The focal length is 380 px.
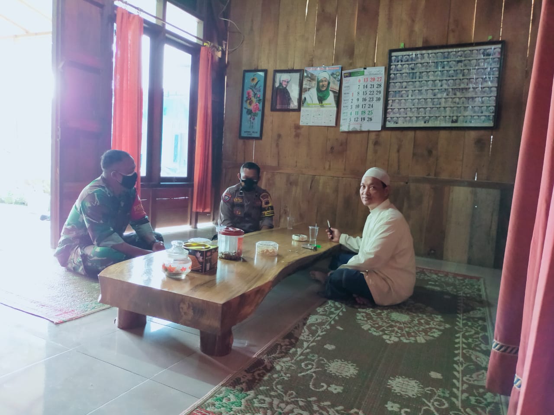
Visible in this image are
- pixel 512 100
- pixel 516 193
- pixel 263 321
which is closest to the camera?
pixel 516 193

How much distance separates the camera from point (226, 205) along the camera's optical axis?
3416mm

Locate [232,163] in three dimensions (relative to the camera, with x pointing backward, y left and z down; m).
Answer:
(-5.25, 0.61, -0.61)

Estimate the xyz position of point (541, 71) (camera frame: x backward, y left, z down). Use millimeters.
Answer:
(-1087, -751, -387)

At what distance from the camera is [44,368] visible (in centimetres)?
149

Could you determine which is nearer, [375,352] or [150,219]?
[375,352]

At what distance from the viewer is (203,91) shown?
4855mm

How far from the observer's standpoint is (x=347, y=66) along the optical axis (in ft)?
14.8

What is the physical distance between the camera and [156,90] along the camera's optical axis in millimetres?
4398

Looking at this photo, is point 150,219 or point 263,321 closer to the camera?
point 263,321

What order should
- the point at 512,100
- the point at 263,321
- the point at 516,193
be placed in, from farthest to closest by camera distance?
the point at 512,100 > the point at 263,321 > the point at 516,193

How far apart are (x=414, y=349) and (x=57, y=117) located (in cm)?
327

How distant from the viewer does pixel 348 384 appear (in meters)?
1.53

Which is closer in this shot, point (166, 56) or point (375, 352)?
point (375, 352)

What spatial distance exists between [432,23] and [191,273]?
3.85 m

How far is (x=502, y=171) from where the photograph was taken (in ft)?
12.8

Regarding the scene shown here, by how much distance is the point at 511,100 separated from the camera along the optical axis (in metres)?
3.80

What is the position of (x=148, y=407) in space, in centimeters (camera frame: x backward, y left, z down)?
(-130, 44, 68)

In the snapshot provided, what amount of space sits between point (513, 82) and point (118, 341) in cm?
412

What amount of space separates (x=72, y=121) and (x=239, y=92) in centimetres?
236

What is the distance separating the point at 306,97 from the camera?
4.73 metres

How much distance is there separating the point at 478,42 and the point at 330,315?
333 centimetres

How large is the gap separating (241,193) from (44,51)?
5.09 meters
